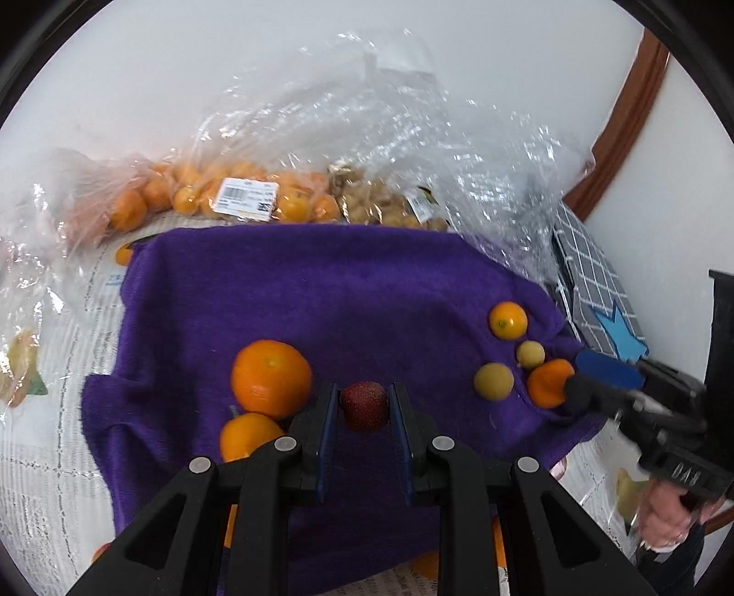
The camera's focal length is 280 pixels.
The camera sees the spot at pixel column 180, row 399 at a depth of 122 millimetres.
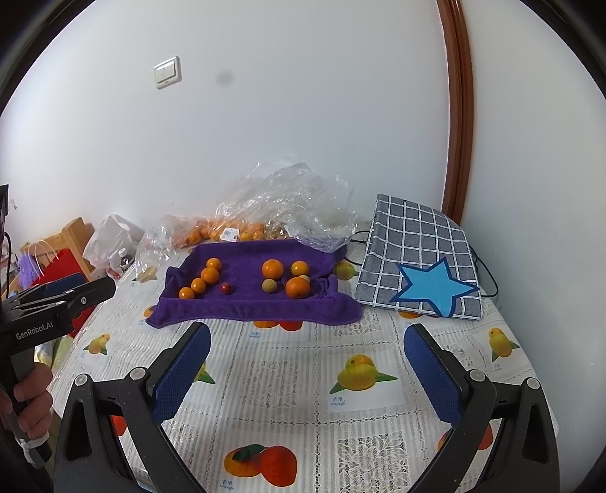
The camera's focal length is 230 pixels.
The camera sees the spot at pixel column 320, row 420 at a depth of 228 millimetres.
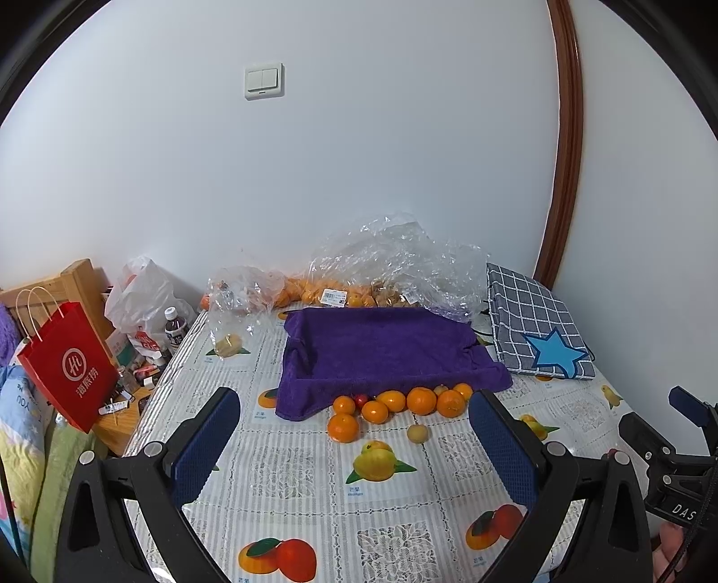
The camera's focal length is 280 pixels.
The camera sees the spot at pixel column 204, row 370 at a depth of 431 millimetres.
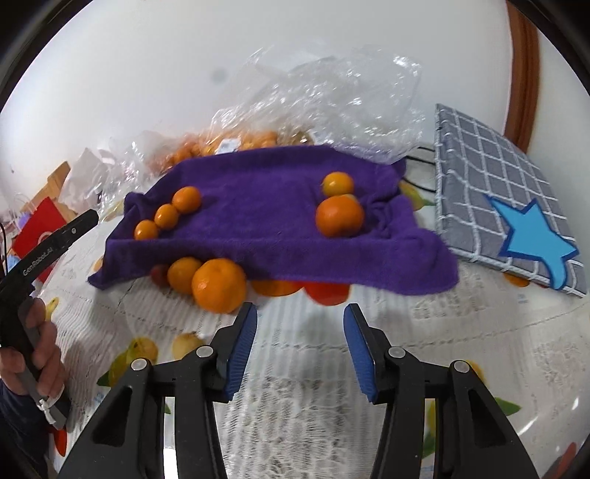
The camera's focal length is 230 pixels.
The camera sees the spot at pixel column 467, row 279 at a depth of 160 millimetres.
